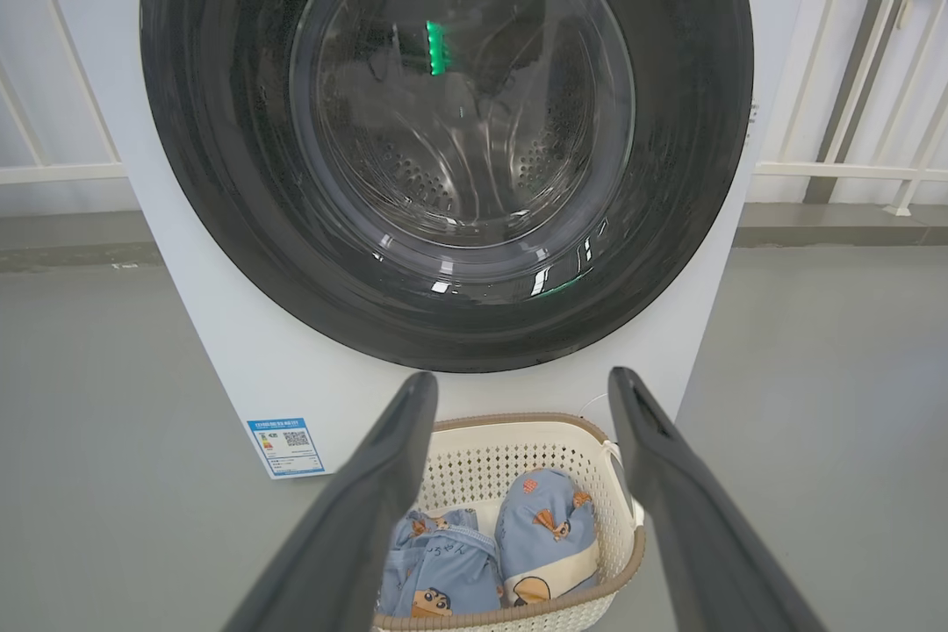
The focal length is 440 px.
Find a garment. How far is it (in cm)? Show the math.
Position in the image: (546, 519)
Edge pixels: (498, 541), (594, 527)
Size in pixels = √((594 - 498)² + (541 - 527)²) = 97 px
True size ≈ 10.6 cm
Depth = focal length · true size / size in pixels = 440 · 10.6 / 97 = 48.1 cm
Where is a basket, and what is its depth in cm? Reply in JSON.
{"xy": [487, 448], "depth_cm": 55.1}
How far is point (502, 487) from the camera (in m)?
0.576
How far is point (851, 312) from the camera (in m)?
1.046
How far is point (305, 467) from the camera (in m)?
0.563
